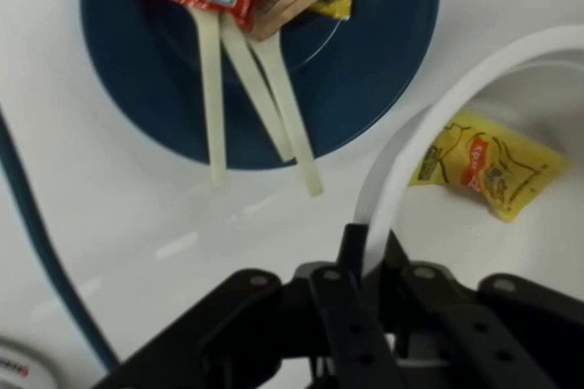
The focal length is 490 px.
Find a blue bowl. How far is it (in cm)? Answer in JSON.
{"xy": [373, 89], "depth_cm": 29.1}
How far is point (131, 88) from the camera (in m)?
0.268
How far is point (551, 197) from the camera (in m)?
0.208
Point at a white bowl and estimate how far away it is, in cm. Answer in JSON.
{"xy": [579, 248], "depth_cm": 20.6}
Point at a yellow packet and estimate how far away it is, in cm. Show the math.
Location: (489, 165)
Opposite edges: (479, 195), (508, 128)
Size in pixels = √((508 - 479)² + (195 - 128)²) = 73 px
Real size ≈ 3.0 cm
Depth = focal length × real size / size in pixels = 490 × 3.0 / 73 = 20.1 cm
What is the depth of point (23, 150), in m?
0.344
